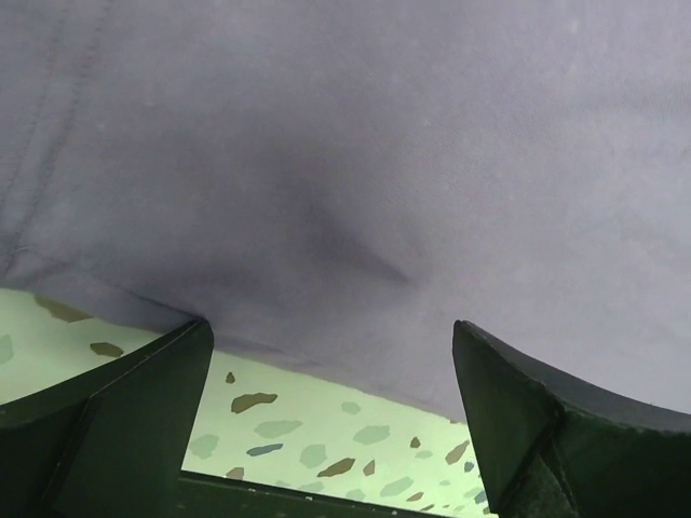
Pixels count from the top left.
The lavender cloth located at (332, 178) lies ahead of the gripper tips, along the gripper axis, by 3 centimetres.
